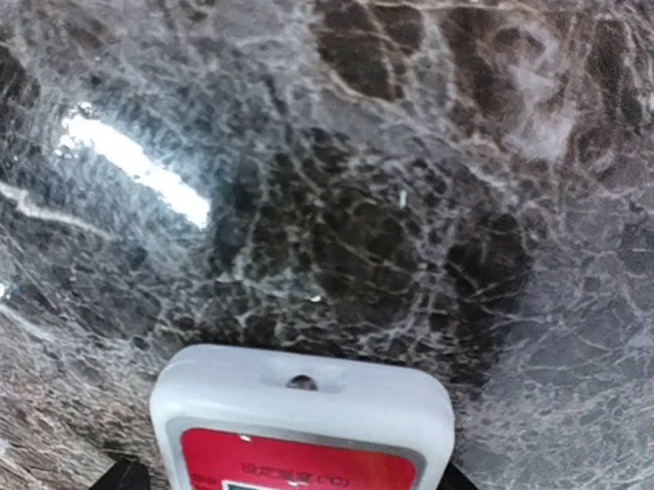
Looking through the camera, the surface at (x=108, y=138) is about 6.8 centimeters away.
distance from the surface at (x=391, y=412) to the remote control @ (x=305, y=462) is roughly 1.7 centimeters
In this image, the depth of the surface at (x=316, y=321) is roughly 8.0 centimeters.
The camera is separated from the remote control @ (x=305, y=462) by 7.2 centimeters.
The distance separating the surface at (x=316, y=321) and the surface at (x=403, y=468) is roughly 2.9 centimeters.
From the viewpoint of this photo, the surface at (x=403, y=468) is 7.1 centimeters away.
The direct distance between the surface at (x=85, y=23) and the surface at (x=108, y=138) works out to 1.9 centimeters.
